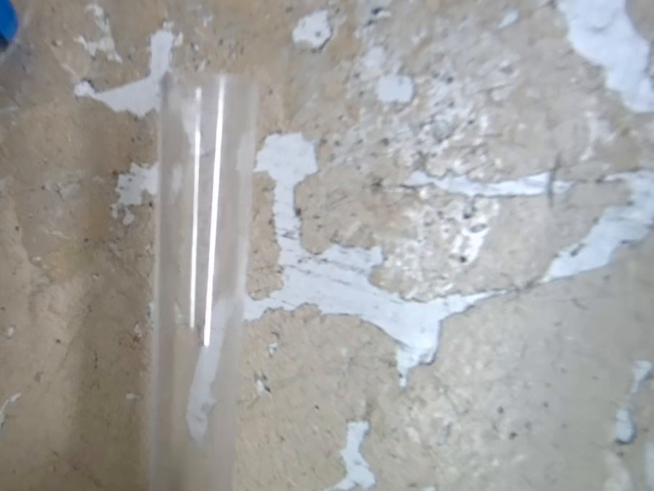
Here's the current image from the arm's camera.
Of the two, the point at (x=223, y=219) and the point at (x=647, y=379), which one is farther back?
the point at (x=647, y=379)
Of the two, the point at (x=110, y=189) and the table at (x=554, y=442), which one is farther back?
the table at (x=554, y=442)
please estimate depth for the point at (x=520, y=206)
approx. 12.7 centimetres
